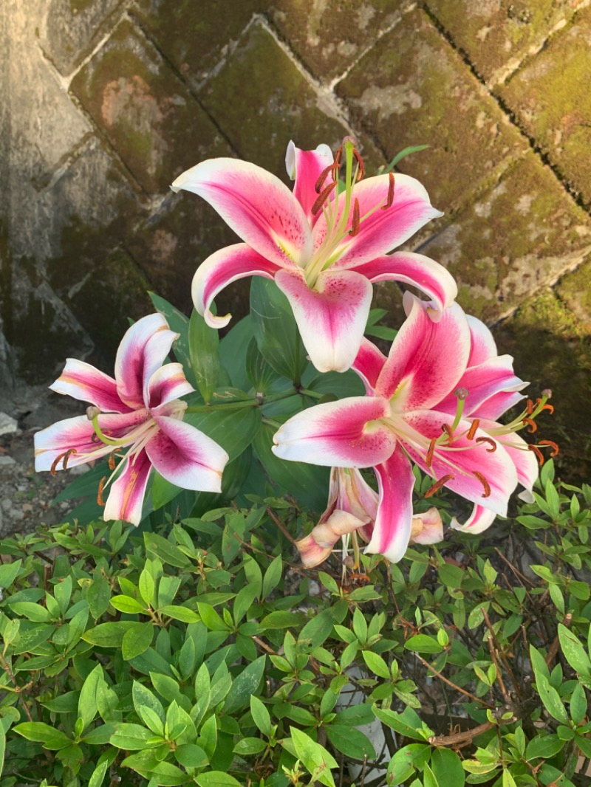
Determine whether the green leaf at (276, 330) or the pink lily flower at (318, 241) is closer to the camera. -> That would be the pink lily flower.
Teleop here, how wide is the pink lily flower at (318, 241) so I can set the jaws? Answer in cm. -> That'd be about 18.5cm.
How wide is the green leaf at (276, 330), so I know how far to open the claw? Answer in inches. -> Probably around 1.3in.
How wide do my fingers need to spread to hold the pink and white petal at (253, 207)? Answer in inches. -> 1.6in wide.
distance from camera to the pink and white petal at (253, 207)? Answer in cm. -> That's 51.6cm.
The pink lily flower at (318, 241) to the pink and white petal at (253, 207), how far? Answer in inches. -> Straight line: 2.2in.
